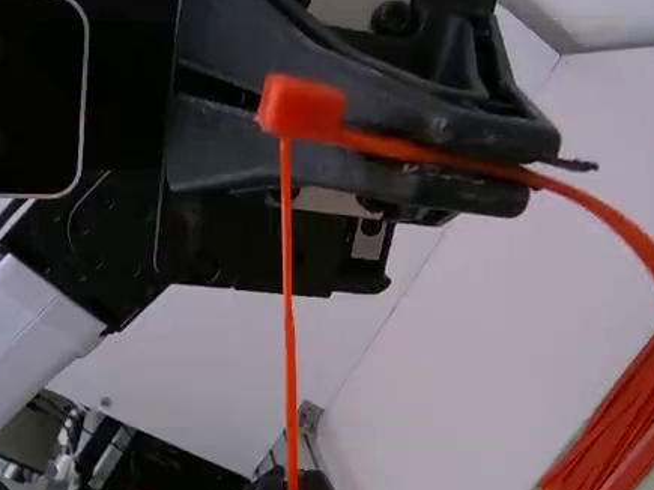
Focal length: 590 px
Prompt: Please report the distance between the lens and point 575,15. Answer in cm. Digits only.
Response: 79.3

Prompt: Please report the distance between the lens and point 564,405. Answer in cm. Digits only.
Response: 53.6

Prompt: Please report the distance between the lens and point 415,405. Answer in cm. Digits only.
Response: 71.5

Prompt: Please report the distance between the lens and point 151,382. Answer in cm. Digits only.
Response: 81.1

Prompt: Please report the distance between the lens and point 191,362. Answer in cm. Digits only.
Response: 82.0

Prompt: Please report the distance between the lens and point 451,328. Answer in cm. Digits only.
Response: 73.7

